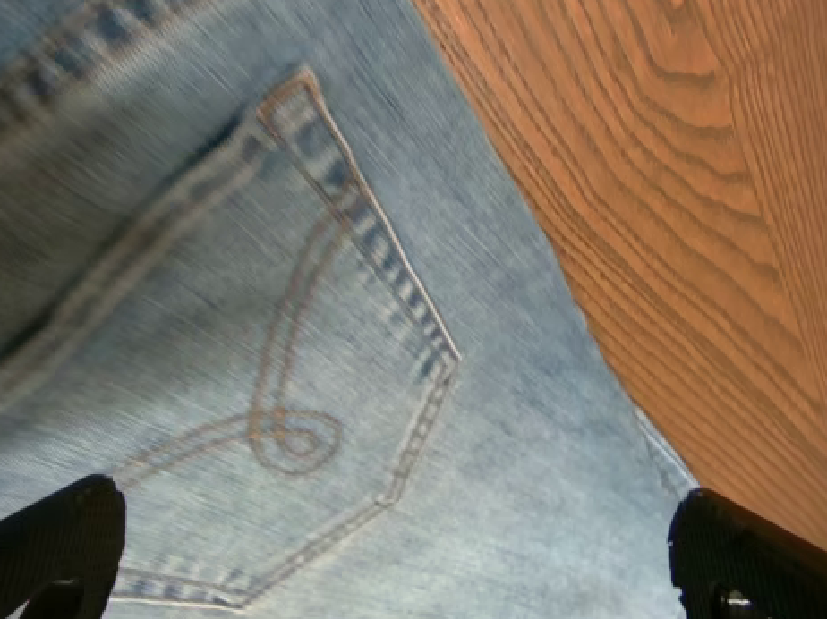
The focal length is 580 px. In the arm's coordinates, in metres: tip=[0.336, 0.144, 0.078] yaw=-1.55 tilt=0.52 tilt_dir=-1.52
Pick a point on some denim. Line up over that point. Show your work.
Denim: pixel (197, 287)
Where the gripper would land: (241, 304)
Error right in the image ≈ -0.011 m
Error up in the image ≈ 0.008 m
Image right, in the arm's axes = (cos(yaw), sin(yaw)) = (cos(-1.55), sin(-1.55)) = (0.021, -1.000)
Image up, in the arm's axes = (-sin(yaw), cos(yaw)) = (1.000, 0.021)
Move = error right * image right + error up * image up = -0.011 * (0.021, -1.000) + 0.008 * (1.000, 0.021) = (0.008, 0.011) m
Target = tip + move = (0.336, 0.144) + (0.008, 0.011) = (0.344, 0.155) m
Distance to move = sqrt(0.008^2 + 0.011^2) = 0.014 m
Lined up to begin with (within 0.02 m)? 0.014 < 0.02, so yes
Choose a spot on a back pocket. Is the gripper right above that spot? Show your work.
Back pocket: pixel (230, 373)
Where the gripper would land: (241, 304)
Error right in the image ≈ -0.005 m
Error up in the image ≈ -0.021 m
Image right, in the arm's axes = (cos(yaw), sin(yaw)) = (cos(-1.55), sin(-1.55)) = (0.021, -1.000)
Image up, in the arm's axes = (-sin(yaw), cos(yaw)) = (1.000, 0.021)
Move = error right * image right + error up * image up = -0.005 * (0.021, -1.000) + (-0.021) * (1.000, 0.021) = (-0.021, 0.005) m
Target = tip + move = (0.336, 0.144) + (-0.021, 0.005) = (0.315, 0.149) m
Distance to move = sqrt((-0.021)^2 + 0.005^2) = 0.022 m
Lined up (within 0.02 m)? 0.022 >= 0.02, so no
